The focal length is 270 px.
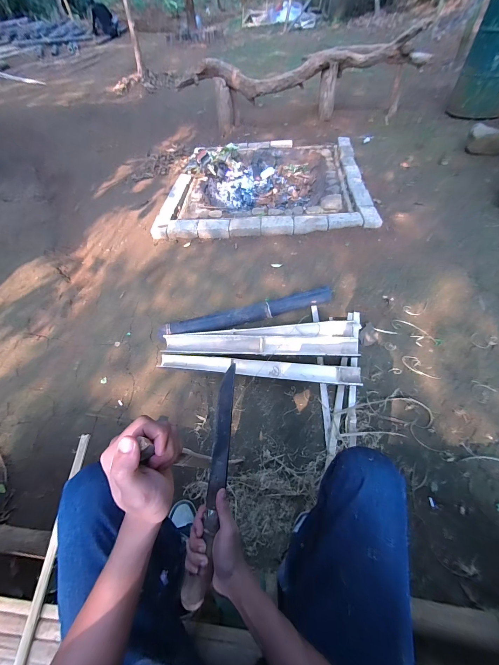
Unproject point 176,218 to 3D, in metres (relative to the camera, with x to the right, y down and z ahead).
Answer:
(-0.540, -0.838, 2.018)

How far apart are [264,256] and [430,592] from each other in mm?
1615

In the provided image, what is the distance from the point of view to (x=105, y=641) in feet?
0.85

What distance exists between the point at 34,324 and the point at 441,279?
2.28 metres

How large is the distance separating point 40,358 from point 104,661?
153.9 centimetres

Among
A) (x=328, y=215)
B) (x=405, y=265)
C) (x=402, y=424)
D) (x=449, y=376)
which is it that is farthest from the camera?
(x=328, y=215)

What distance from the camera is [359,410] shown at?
3.606 feet

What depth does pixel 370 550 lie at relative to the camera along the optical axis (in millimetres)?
384

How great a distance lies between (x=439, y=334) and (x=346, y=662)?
130.1 cm

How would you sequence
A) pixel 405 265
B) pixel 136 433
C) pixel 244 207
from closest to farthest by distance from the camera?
1. pixel 136 433
2. pixel 405 265
3. pixel 244 207

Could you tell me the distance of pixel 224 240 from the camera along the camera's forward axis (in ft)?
6.17

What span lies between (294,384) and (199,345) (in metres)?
0.49

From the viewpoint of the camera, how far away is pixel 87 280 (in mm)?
1863

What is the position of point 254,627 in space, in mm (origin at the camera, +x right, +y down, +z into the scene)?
(7, 381, 355)

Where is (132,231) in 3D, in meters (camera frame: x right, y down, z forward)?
(-0.871, -0.756, 2.047)

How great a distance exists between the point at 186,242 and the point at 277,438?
1448 millimetres

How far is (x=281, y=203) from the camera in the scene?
7.426 feet

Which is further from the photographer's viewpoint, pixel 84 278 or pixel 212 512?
pixel 84 278

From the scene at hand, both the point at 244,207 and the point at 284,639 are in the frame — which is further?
the point at 244,207

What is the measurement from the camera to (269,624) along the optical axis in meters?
0.35

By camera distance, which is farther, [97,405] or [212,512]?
[97,405]

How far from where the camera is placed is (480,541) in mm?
833

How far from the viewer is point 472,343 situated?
125.7 cm
